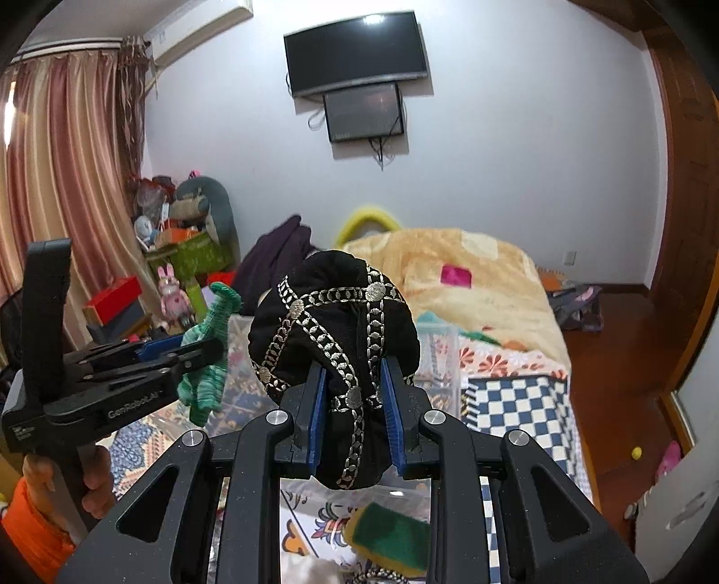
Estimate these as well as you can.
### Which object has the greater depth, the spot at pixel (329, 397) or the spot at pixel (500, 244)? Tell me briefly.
The farther one is the spot at pixel (500, 244).

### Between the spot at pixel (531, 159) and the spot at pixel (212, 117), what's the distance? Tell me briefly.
197.1 centimetres or so.

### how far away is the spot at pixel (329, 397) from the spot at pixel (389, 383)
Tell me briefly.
I'd say 2.6 centimetres.

